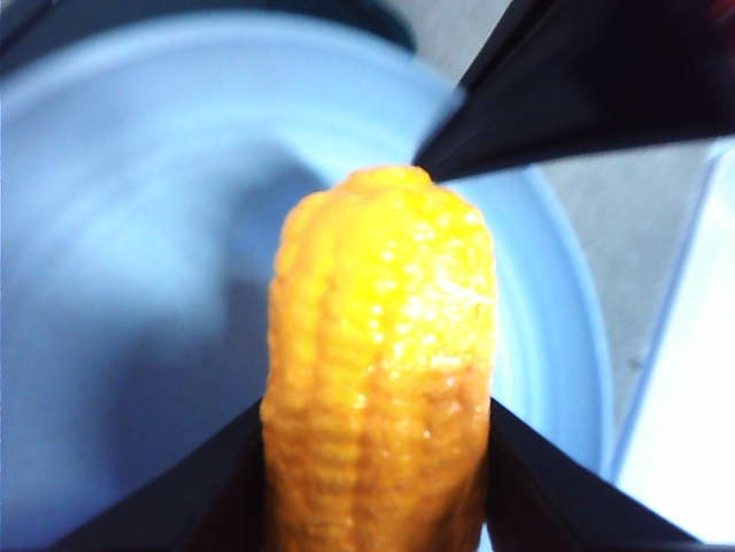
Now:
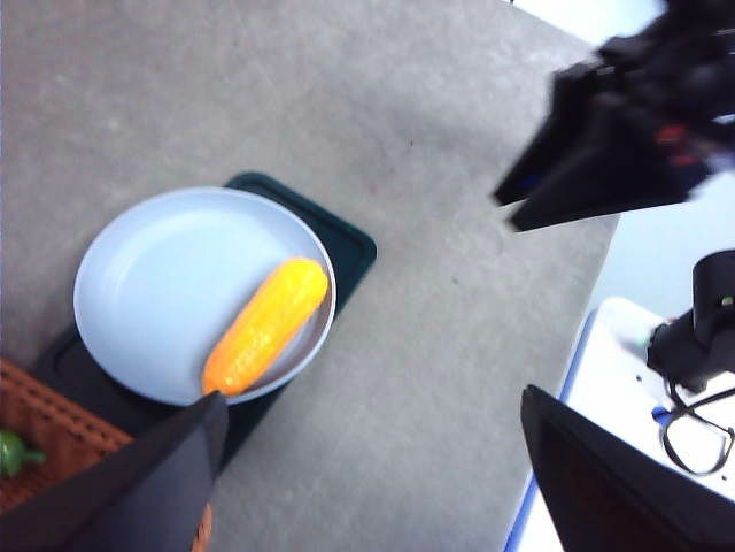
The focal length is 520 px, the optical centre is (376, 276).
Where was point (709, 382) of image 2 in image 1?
out of view
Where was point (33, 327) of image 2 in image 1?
out of view
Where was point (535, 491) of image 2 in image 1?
[632, 429]
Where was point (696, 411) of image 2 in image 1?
out of view
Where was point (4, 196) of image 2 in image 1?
out of view
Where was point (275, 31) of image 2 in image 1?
out of view
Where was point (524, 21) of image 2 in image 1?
out of view
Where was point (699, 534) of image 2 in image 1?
on the gripper
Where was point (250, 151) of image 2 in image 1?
out of view
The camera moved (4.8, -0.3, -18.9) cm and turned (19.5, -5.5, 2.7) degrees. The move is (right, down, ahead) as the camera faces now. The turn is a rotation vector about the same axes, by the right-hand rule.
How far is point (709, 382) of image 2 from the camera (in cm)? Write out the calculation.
In image 1: out of view, so can't triangulate
Depth ≈ 48.5 cm
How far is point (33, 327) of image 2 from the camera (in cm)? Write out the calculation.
In image 1: out of view, so can't triangulate
Depth ≈ 41.5 cm
